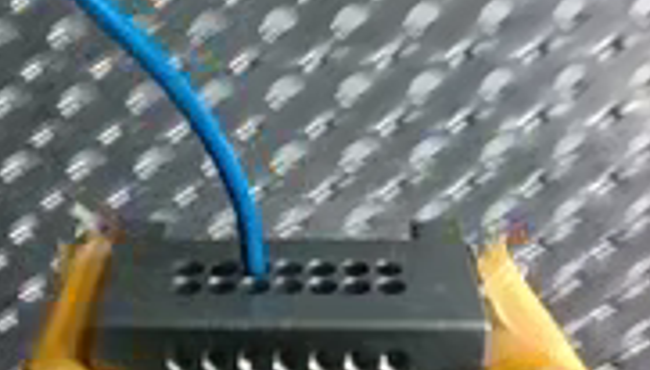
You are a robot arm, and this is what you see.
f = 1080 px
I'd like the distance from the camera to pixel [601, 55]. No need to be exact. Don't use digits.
Thirty centimetres.
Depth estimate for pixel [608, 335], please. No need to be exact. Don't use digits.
Thirty-three centimetres.
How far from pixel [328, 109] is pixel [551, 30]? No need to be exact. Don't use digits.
Six centimetres.
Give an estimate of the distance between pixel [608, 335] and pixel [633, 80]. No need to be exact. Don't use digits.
Eight centimetres.
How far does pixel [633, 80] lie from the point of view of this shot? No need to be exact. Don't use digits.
Thirty centimetres.
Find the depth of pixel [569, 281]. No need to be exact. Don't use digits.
Thirty-two centimetres.
